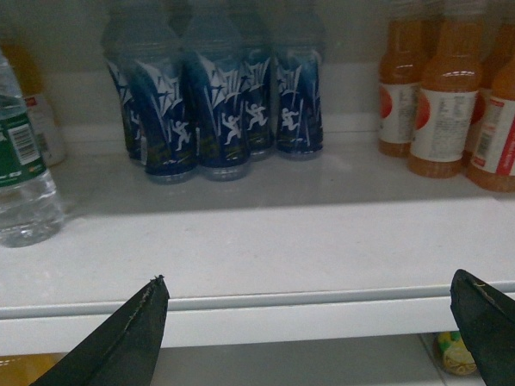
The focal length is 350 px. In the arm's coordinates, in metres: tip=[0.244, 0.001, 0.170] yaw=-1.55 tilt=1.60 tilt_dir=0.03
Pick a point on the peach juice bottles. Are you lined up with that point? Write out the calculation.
Peach juice bottles: at (444, 104)
Where the gripper would land if lowered straight down: below the image
Gap right in the image ≈ 0.180 m
Gap up in the image ≈ 0.320 m
Image right, in the arm's axes = (cos(yaw), sin(yaw)) = (cos(-1.55), sin(-1.55)) = (0.021, -1.000)
Image up, in the arm's axes = (-sin(yaw), cos(yaw)) = (1.000, 0.021)
Move = gap right * image right + gap up * image up = 0.180 * (0.021, -1.000) + 0.320 * (1.000, 0.021) = (0.324, -0.173) m
Target = tip + move = (0.244, 0.001) + (0.324, -0.173) = (0.568, -0.172) m
Distance to move = sqrt(0.324^2 + (-0.173)^2) = 0.367 m
Lined up (within 0.02 m)? 0.367 >= 0.02, so no
